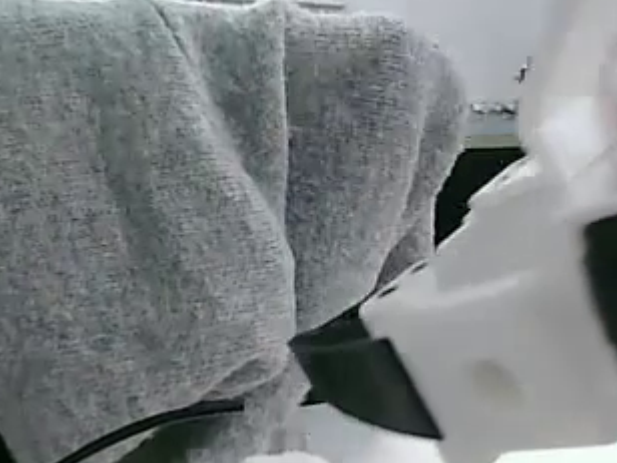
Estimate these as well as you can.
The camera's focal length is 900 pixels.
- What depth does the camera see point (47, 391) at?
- 0.37m
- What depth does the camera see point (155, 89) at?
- 0.38m
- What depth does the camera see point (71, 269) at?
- 0.37m
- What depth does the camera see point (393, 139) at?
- 0.44m
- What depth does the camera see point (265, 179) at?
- 0.41m
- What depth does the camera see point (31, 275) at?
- 0.37m
